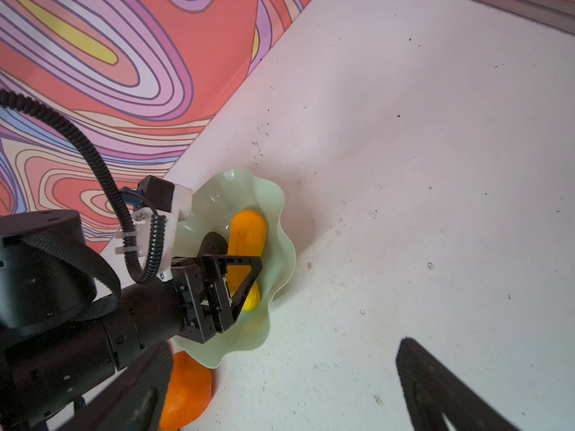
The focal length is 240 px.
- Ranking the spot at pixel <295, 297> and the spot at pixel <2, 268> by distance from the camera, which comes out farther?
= spot at pixel <295, 297>
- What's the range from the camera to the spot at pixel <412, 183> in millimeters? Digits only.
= 258
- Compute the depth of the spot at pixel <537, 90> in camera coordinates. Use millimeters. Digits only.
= 222
